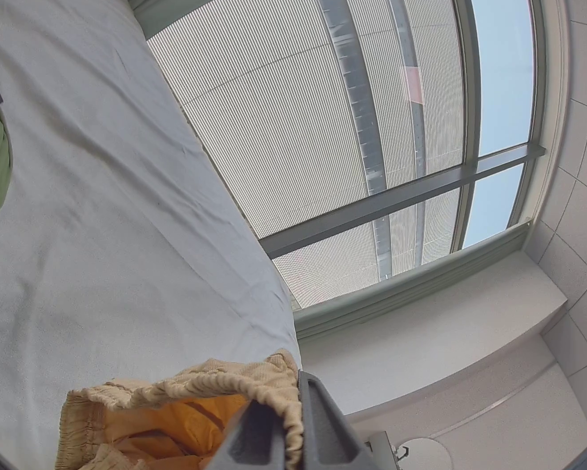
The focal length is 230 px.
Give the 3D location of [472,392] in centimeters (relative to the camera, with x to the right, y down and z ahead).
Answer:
(194.7, 163.5, 174.1)

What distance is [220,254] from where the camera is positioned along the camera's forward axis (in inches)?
30.21

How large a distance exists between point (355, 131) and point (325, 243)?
2.468 ft

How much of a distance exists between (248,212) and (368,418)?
2.211 meters

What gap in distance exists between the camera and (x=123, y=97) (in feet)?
1.531

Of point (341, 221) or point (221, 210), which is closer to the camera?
point (221, 210)

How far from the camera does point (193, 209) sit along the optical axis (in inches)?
27.00

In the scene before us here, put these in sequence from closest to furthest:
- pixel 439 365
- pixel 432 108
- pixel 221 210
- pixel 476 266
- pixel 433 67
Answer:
pixel 221 210, pixel 433 67, pixel 432 108, pixel 439 365, pixel 476 266

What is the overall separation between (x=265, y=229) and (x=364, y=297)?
100.9 cm

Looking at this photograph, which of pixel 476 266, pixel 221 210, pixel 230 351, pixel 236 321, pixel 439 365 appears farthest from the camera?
pixel 476 266

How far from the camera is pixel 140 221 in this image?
0.419 m

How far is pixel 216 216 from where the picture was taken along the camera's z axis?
861 millimetres

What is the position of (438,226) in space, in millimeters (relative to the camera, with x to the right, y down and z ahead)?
(1219, -87, 1765)

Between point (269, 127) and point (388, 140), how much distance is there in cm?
73.6

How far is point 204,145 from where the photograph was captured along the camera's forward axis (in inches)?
44.60

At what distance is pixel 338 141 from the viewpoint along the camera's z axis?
1.292 metres

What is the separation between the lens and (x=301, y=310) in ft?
6.304

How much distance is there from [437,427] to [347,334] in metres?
1.466

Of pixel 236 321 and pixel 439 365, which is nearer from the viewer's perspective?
pixel 236 321

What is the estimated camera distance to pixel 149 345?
32.1 cm

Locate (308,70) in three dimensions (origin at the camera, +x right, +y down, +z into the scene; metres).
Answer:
(0.078, -0.825, 1.024)

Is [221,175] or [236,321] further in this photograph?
[221,175]

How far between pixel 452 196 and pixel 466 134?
48.3 cm
